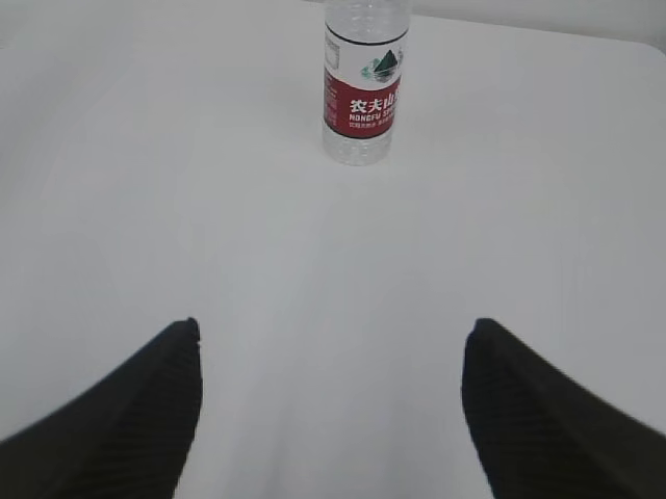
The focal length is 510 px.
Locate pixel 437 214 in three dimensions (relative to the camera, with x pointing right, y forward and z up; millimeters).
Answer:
(86, 429, 14)

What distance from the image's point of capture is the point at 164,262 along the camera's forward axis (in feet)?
1.282

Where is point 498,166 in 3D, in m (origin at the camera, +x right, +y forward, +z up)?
(0.149, 0.466, 0.058)

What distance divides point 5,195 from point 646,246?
0.525 m

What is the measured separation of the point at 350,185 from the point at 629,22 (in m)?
0.416

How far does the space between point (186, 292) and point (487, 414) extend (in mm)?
305

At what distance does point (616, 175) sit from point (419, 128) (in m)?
0.181

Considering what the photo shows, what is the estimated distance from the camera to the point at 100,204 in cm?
42.3

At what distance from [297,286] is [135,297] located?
0.116m

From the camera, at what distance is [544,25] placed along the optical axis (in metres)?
0.620

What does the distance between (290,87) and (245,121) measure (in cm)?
6.7

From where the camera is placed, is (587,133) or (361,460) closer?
(361,460)

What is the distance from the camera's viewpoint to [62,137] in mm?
467

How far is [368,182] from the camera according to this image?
45.0 cm

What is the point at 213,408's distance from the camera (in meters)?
0.326

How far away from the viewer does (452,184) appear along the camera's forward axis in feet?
1.481

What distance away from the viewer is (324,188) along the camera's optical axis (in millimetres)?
443

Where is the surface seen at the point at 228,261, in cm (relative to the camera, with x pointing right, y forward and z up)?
(-8.2, 39.4, -2.4)

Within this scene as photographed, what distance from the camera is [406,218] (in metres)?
0.426

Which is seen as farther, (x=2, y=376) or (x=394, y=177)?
(x=394, y=177)

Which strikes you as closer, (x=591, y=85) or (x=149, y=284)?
(x=149, y=284)
